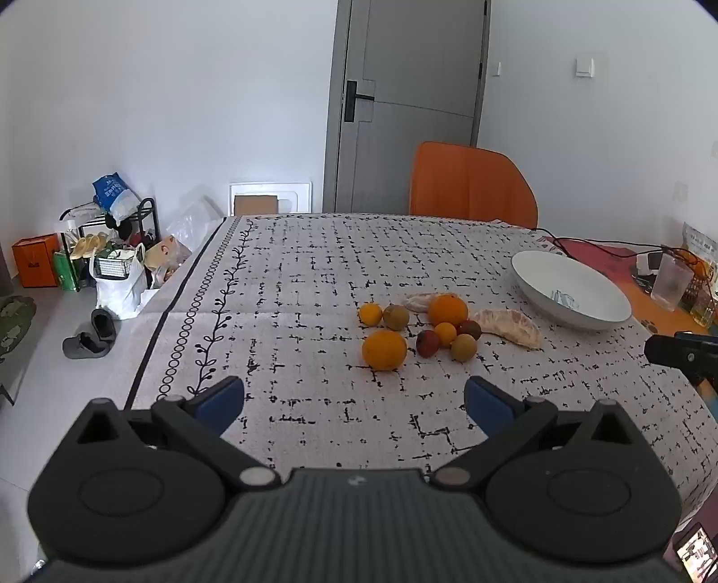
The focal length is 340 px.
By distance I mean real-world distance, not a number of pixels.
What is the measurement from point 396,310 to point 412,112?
1.668 meters

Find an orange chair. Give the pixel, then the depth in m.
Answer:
(471, 186), 0.956 m

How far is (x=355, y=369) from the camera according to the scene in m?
0.291

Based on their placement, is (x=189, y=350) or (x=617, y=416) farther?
(x=189, y=350)

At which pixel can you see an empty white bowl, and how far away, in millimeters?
(570, 288), 454 millimeters

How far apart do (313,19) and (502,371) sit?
1.832 m

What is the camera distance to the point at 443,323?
341mm

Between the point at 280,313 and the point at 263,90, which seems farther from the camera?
the point at 263,90

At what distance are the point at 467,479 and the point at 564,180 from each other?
4.704 feet

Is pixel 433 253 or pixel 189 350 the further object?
pixel 433 253

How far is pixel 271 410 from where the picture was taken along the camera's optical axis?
240 millimetres

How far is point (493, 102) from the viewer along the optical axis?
1502 millimetres

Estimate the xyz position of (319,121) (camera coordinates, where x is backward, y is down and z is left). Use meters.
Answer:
(-1.579, -0.944, 0.193)

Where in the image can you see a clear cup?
(671, 282)

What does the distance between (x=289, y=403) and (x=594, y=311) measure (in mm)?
439

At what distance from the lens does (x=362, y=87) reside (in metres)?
1.501

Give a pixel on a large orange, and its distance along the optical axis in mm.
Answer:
(384, 350), 281 mm

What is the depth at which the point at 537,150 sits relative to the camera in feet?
4.070

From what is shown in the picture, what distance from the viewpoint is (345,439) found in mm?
226

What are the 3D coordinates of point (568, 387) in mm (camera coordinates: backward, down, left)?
(-279, 89, -215)

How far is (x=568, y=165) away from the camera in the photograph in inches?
41.95
